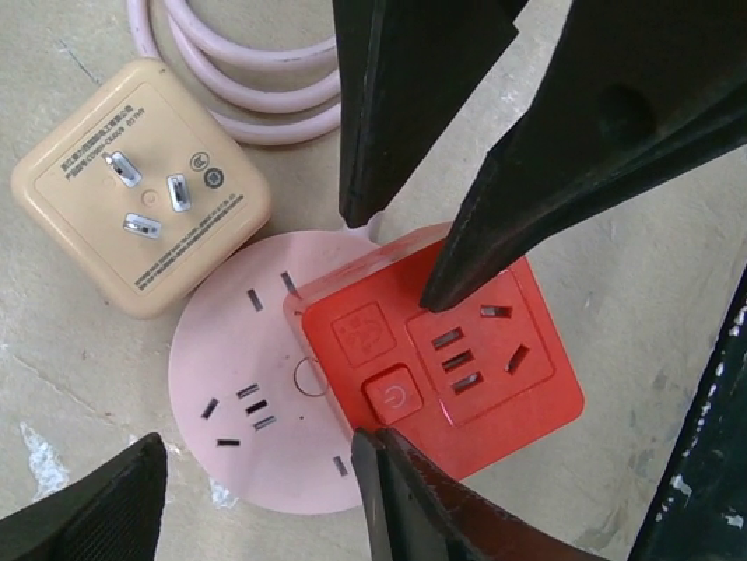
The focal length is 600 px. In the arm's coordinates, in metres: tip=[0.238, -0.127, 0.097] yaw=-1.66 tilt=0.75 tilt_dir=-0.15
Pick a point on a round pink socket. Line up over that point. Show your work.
Round pink socket: at (265, 439)
Spot straight below the gripper: (270, 394)
Error right in the picture ≈ -0.003 m
Error up in the picture ≈ -0.016 m
Picture right, in the arm's axes = (cos(yaw), sin(yaw)) = (cos(-1.66), sin(-1.66)) = (-0.089, -0.996)
Picture up, in the arm's axes = (-sin(yaw), cos(yaw)) = (0.996, -0.089)
Move = error right * picture right + error up * picture up = -0.003 * (-0.089, -0.996) + (-0.016) * (0.996, -0.089) = (-0.016, 0.004) m
Goal = tip + move = (0.238, -0.127) + (-0.016, 0.004) = (0.222, -0.123) m
Length of the move = sqrt((-0.016)^2 + 0.004^2) = 0.016 m
Lined up before the move (within 0.02 m)? 0.016 < 0.02, so yes
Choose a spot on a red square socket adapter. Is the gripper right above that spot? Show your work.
Red square socket adapter: at (459, 377)
Spot straight below the gripper: (270, 394)
Error right in the picture ≈ 0.047 m
Error up in the picture ≈ 0.015 m
Picture right, in the arm's axes = (cos(yaw), sin(yaw)) = (cos(-1.66), sin(-1.66)) = (-0.089, -0.996)
Picture up, in the arm's axes = (-sin(yaw), cos(yaw)) = (0.996, -0.089)
Move = error right * picture right + error up * picture up = 0.047 * (-0.089, -0.996) + 0.015 * (0.996, -0.089) = (0.011, -0.048) m
Goal = tip + move = (0.238, -0.127) + (0.011, -0.048) = (0.249, -0.175) m
Length of the move = sqrt(0.011^2 + (-0.048)^2) = 0.049 m
Lined up (within 0.02 m)? 0.049 >= 0.02, so no
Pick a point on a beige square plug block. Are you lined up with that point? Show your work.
Beige square plug block: at (141, 188)
Spot straight below the gripper: (270, 394)
Error right in the picture ≈ -0.036 m
Error up in the picture ≈ 0.064 m
Picture right, in the arm's axes = (cos(yaw), sin(yaw)) = (cos(-1.66), sin(-1.66)) = (-0.089, -0.996)
Picture up, in the arm's axes = (-sin(yaw), cos(yaw)) = (0.996, -0.089)
Move = error right * picture right + error up * picture up = -0.036 * (-0.089, -0.996) + 0.064 * (0.996, -0.089) = (0.067, 0.030) m
Goal = tip + move = (0.238, -0.127) + (0.067, 0.030) = (0.305, -0.097) m
Length of the move = sqrt(0.067^2 + 0.030^2) = 0.073 m
Lined up (within 0.02 m)? 0.073 >= 0.02, so no
